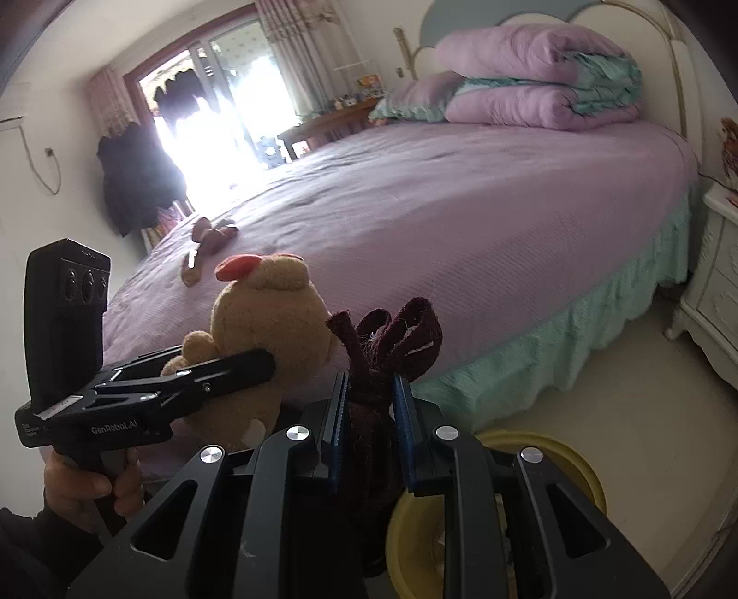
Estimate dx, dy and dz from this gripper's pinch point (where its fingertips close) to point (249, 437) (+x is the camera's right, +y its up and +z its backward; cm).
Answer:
(-6.4, -3.1, -0.1)

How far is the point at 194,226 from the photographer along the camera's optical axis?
47.4 centimetres

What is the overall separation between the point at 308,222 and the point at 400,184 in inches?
6.17

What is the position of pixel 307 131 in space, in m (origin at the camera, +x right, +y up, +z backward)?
(-0.485, 1.441, -1.916)

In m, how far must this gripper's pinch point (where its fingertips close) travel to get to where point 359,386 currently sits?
0.01

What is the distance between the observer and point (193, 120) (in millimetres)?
2108

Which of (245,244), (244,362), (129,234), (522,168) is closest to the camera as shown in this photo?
(244,362)

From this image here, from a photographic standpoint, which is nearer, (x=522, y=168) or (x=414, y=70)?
(x=522, y=168)

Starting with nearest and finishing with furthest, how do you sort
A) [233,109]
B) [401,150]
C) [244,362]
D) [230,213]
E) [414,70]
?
1. [244,362]
2. [401,150]
3. [230,213]
4. [414,70]
5. [233,109]

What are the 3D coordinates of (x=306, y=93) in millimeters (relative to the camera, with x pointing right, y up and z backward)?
(-568, 1996, -2000)

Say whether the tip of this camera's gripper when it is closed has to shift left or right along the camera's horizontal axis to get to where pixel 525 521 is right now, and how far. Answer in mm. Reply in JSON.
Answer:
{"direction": "right", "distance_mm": 39}

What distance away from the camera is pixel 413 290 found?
26.3cm

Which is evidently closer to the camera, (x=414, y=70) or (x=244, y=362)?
(x=244, y=362)

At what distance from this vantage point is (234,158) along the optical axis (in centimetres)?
238.2

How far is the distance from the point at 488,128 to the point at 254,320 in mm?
817

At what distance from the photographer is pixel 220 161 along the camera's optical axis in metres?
2.38

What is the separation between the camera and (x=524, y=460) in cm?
6.4

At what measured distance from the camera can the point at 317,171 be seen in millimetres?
808

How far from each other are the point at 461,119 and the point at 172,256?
103.5 centimetres

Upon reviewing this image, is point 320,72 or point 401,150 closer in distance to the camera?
point 401,150

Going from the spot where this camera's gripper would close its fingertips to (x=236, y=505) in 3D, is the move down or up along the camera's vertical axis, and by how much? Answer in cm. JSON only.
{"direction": "down", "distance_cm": 2.1}

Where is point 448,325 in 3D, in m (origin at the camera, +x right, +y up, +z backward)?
(0.082, -0.016, -0.281)

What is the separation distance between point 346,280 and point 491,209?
0.614ft

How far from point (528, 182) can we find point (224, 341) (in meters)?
0.39

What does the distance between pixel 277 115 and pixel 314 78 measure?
1.743 ft

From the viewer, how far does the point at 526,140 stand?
0.44 metres

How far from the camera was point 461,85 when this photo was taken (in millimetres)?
851
